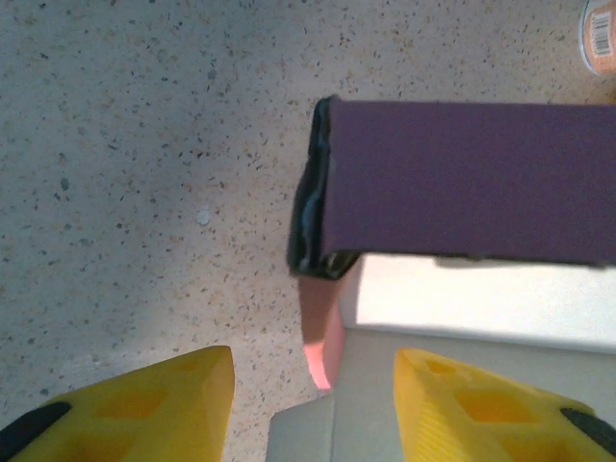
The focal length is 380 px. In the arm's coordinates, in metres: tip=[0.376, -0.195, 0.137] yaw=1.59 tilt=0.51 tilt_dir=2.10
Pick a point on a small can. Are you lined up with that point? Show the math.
Small can: at (598, 31)
Going straight down, the gripper lands at: (213, 246)
Error right in the image ≈ 0.277 m
Error up in the image ≈ 0.131 m
Image right, in the arm's axes = (cos(yaw), sin(yaw)) = (cos(1.59), sin(1.59)) = (-0.019, 1.000)
Image up, in the arm's axes = (-sin(yaw), cos(yaw)) = (-1.000, -0.019)
Move = error right · image right + error up · image up = 0.277 · (-0.019, 1.000) + 0.131 · (-1.000, -0.019) = (-0.136, 0.275) m
Goal = tip + move = (0.376, -0.195) + (-0.136, 0.275) = (0.240, 0.080) m
Distance to move = √((-0.136)² + 0.275²) = 0.307 m
Lined up (within 0.02 m)? 0.307 ≥ 0.02, so no
